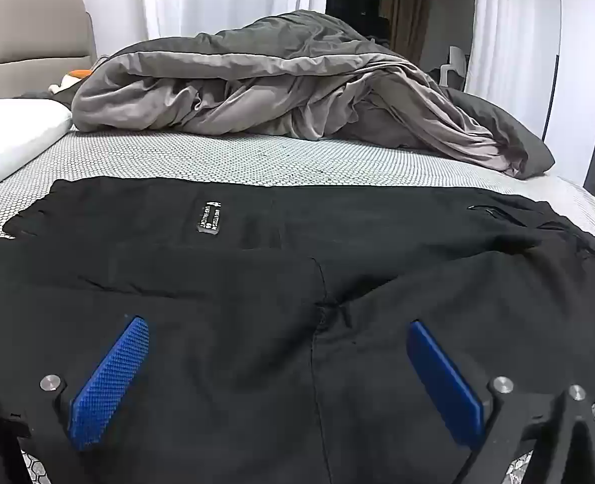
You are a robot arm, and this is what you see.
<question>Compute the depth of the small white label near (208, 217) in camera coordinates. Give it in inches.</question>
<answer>13.4 in</answer>
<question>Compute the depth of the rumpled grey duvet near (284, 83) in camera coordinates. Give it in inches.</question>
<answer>27.6 in</answer>
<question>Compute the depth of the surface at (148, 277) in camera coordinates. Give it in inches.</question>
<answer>9.9 in</answer>
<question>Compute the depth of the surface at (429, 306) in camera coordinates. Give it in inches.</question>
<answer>9.8 in</answer>
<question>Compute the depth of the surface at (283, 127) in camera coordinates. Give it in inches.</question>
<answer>31.2 in</answer>
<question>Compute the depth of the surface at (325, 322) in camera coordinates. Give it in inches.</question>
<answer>9.2 in</answer>
